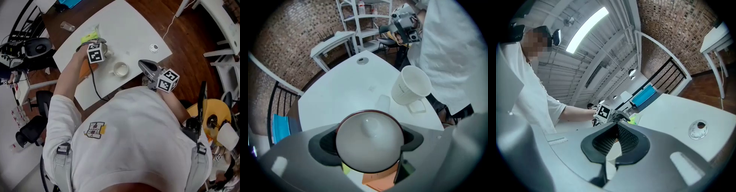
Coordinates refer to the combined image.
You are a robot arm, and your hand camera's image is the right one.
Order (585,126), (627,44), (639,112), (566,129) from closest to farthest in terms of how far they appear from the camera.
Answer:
(639,112) → (627,44) → (566,129) → (585,126)

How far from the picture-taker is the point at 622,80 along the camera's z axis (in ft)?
16.33

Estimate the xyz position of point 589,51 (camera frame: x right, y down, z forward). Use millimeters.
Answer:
(-963, -1555, 1713)

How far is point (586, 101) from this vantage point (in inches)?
186.72

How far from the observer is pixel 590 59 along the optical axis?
2.03 metres

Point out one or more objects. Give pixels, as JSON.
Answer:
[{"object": "small round disc", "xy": [698, 129]}]

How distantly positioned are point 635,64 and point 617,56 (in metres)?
2.57

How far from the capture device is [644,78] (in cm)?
456.4

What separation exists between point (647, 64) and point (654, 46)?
1.95 m

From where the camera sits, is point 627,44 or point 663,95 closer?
point 663,95

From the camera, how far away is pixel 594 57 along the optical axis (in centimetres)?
206.6

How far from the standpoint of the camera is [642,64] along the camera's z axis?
4.02 meters

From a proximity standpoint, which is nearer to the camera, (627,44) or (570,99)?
(627,44)

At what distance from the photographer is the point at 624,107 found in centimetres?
468.6

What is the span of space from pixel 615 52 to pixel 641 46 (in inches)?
55.44

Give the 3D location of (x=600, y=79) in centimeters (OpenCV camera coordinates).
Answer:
(-85.0, -79.9, 300.4)

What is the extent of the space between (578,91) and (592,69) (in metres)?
1.44

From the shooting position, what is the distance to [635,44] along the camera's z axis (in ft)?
8.27
